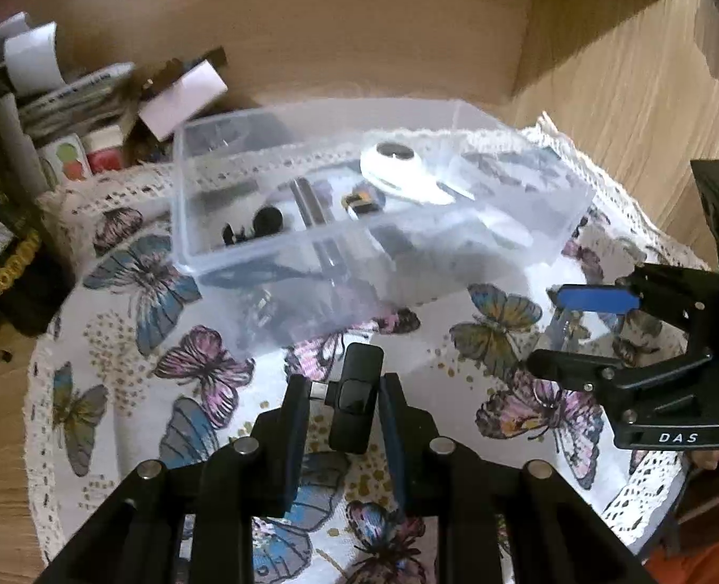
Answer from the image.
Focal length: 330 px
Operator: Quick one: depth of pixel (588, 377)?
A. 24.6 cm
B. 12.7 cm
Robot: B
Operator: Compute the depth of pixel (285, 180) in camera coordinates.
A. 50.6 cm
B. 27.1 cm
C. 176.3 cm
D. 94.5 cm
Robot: B
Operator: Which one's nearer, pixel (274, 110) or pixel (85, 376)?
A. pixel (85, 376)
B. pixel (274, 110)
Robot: A
